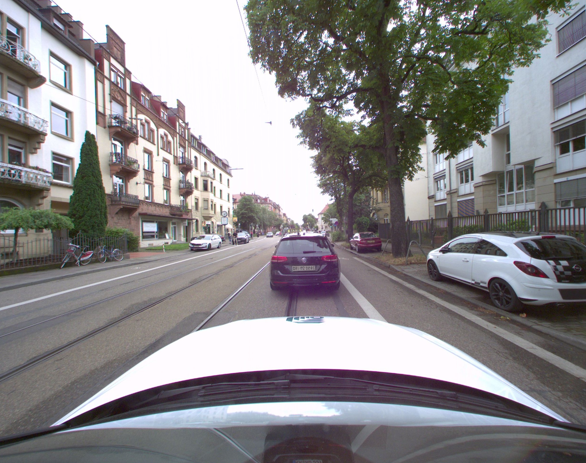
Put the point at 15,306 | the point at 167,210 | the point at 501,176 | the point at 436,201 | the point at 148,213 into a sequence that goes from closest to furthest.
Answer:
1. the point at 15,306
2. the point at 501,176
3. the point at 436,201
4. the point at 148,213
5. the point at 167,210

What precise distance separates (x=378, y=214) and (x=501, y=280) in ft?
117

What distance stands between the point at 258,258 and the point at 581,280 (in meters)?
11.9

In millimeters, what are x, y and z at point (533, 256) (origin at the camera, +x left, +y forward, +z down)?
(-4326, 3970, 450)

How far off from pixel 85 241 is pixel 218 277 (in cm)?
1040

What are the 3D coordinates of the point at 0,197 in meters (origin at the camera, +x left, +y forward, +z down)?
(16.45, 13.57, -1.89)

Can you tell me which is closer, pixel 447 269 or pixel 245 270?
pixel 447 269

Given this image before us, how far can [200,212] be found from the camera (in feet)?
130

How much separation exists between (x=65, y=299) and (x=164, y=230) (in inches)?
1188

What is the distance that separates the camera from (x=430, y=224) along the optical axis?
15.5m

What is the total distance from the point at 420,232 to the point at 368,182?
6491 millimetres

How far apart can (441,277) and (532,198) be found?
16242mm

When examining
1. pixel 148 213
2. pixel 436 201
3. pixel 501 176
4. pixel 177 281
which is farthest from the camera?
pixel 148 213

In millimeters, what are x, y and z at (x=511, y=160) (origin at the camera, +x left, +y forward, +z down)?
(-14794, 14947, -4720)

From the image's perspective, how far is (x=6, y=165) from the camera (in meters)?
13.0

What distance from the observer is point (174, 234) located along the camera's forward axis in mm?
33120

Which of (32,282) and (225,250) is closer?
(32,282)

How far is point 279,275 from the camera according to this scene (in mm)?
5113

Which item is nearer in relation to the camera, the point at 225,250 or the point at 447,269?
the point at 447,269

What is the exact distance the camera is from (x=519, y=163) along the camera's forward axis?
48.8ft

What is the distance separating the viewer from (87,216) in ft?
43.3

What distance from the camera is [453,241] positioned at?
6.04m

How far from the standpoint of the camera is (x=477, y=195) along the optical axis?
18.5 m
